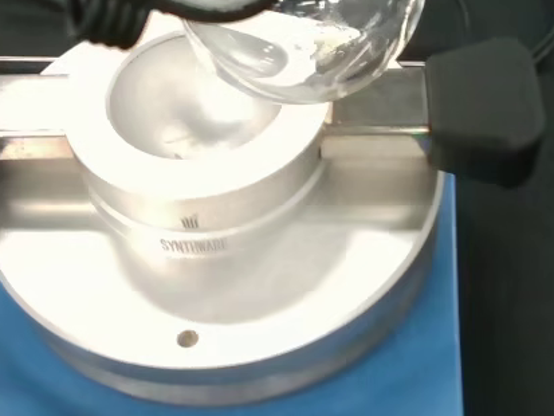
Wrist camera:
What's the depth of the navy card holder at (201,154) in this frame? This photo doesn't show any navy card holder.
For this image, determine the depth of the point at (18,287). about 233mm
What's the range from the camera to the smooth bowl-shaped hollow at (193,124)? about 251mm
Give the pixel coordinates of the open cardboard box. There isn't an open cardboard box in this view.
how far away is the point at (128,124) from the camera in this shot about 243mm
